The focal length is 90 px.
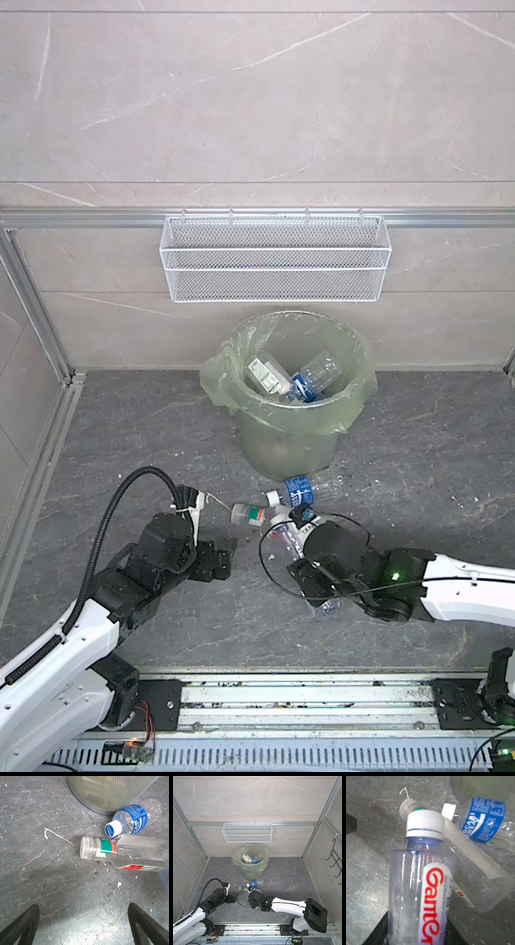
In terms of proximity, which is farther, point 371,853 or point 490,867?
point 371,853

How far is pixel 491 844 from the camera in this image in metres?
0.209

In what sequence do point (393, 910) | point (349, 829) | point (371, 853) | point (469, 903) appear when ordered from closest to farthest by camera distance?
1. point (393, 910)
2. point (349, 829)
3. point (469, 903)
4. point (371, 853)

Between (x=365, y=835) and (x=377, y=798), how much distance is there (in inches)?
3.96

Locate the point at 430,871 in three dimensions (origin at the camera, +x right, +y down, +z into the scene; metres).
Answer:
(-0.001, 0.006, 0.058)

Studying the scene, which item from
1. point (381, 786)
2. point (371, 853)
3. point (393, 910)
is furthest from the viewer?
point (381, 786)

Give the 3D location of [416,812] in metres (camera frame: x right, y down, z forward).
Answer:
(-0.011, -0.032, 0.066)

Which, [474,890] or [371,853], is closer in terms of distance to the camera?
[474,890]

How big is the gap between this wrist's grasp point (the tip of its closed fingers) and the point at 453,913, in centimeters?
10.6

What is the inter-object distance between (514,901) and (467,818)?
15.6 centimetres

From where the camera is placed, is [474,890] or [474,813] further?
[474,813]

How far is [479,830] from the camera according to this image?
0.528 feet

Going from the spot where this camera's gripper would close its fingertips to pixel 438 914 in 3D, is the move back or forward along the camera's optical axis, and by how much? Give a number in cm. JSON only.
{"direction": "back", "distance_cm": 3.3}

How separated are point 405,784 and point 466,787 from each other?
0.150 m

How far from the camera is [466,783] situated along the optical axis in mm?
195

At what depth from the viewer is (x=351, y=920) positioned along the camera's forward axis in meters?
0.159

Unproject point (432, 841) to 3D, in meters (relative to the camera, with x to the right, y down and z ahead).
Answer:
(0.001, -0.012, 0.067)

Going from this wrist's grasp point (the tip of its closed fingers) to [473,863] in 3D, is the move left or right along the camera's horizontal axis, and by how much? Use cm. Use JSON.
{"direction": "right", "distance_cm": 7.0}

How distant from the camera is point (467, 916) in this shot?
17.6cm

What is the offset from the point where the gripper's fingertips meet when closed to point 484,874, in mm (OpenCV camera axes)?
(80, -34, 34)

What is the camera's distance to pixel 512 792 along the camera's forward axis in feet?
0.536

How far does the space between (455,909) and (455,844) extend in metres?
0.109

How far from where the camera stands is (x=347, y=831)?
0.313 feet

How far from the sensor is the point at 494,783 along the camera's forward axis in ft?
0.528

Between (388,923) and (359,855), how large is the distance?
18.2 centimetres

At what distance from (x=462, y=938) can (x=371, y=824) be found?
25.1 centimetres

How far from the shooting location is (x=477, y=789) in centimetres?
18.3
